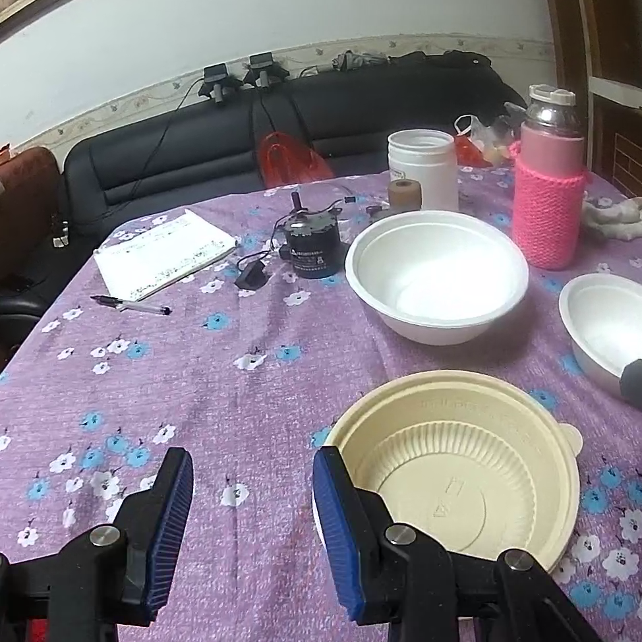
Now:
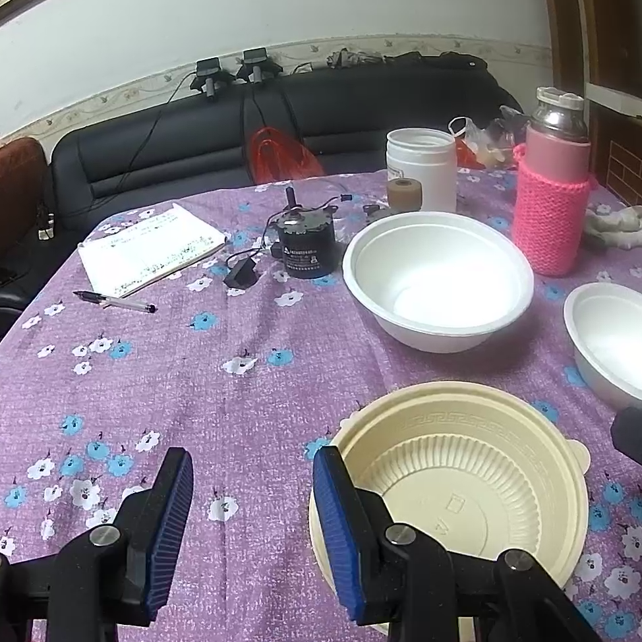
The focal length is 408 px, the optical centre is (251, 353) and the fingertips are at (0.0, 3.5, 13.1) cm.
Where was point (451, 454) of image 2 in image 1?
[450, 440]
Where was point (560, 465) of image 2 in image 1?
[554, 450]
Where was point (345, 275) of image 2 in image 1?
[347, 274]
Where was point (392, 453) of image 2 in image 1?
[393, 439]
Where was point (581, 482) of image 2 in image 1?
[573, 465]
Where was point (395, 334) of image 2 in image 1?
[397, 328]
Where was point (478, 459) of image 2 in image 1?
[476, 444]
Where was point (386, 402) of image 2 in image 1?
[387, 390]
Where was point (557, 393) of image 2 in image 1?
[555, 381]
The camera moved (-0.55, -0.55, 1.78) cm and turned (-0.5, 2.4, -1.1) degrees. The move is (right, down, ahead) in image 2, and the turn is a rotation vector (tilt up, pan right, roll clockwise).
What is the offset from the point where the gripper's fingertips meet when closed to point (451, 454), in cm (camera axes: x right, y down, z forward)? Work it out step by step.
Same point in image 1: (450, 440)
Lens distortion: large, but it mostly cancels out here
With the camera's turn undone = (450, 440) rotated by (0.5, -2.4, 1.1) degrees = (427, 438)
Parallax in x = 427 - 451 = -24 px
Pixels from centre = 427 - 251 = 176 px
Depth = (focal length * move right - pixels from centre * move ahead) / parallax = (408 * (-0.55) - 176 * 1.78) / (-24) = (-224.4 - 313.28) / (-24) = -537.68 / (-24) = 22.4 cm
Right of the camera ~ 12.4 cm
Down from the camera ~ 6.2 cm
From the fingertips = (right, down, depth) - fingertips = (12.4, 6.2, 22.4) - (0.0, 3.5, 13.1) = (12.4, 2.7, 9.3) cm
Between the fingers? no
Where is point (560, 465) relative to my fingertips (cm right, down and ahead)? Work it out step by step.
Same point in image 1: (554, 450)
Lens distortion: too large to triangulate
Estimated depth ~ 15.9 cm
Right of the camera ~ 16.0 cm
Down from the camera ~ 5.8 cm
From the fingertips = (right, down, depth) - fingertips = (16.0, 5.8, 15.9) - (0.0, 3.5, 13.1) = (16.0, 2.3, 2.8) cm
Between the fingers? no
